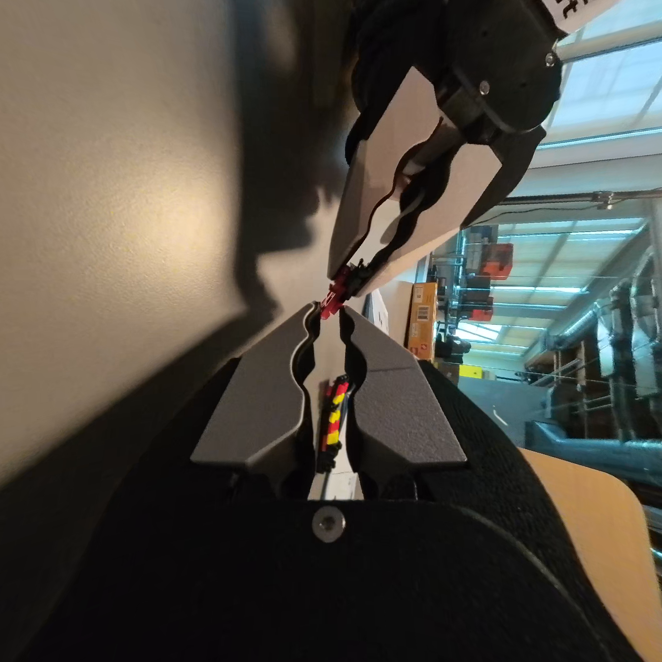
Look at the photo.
In this image, the depth of the spot at pixel (213,319) is roughly 0.112 m.
Taking the spot at pixel (490,623) as the reference, the orange box near (422,318) is farther away by 0.506 m.
Relative to the camera, the spot at pixel (554,217) sits at a depth of 3.067 m.
In the comparison between the spot at pixel (549,224) and the spot at pixel (578,388), the closer to the camera is the spot at pixel (549,224).
Between the spot at pixel (148,189) and the spot at pixel (438,471), the more distant from the lens is the spot at pixel (148,189).
